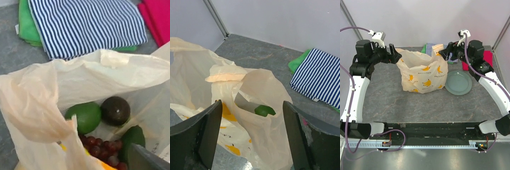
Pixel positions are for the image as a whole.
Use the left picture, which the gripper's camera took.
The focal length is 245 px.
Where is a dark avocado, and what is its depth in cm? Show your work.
Pixel: (115, 110)
Edges: (101, 111), (129, 111)
Apparent size = 129 - 101 = 28 px
True size ≈ 5.1 cm
Distance = focal length × true size / apparent size = 245 × 5.1 / 28 = 44.6 cm
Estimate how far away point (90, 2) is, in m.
0.621
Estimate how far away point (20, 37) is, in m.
0.565
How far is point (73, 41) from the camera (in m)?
0.567
